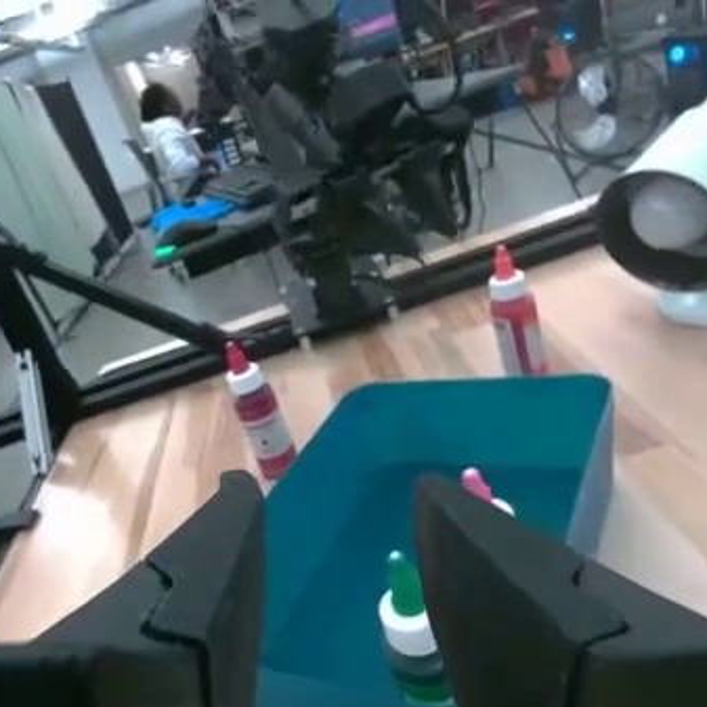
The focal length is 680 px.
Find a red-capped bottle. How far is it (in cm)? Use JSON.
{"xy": [256, 401], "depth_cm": 54.5}
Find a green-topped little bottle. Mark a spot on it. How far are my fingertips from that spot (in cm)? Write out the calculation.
Where the fingertips would meet: pixel (341, 498), depth ≈ 10.9 cm
Green-topped little bottle: pixel (410, 640), depth ≈ 26.2 cm
Ahead = object depth − fingertip depth = 26.2 − 10.9 = 15.3 cm
Right of the fingertips ≈ 4.2 cm
Down from the fingertips ≈ 8.1 cm
Total distance = √(ahead² + right² + down²) = √(15.3² + 4.2² + 8.1²) = 17.8 cm
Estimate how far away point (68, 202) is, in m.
4.97
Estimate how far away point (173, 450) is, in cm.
69.2
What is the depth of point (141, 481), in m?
0.66
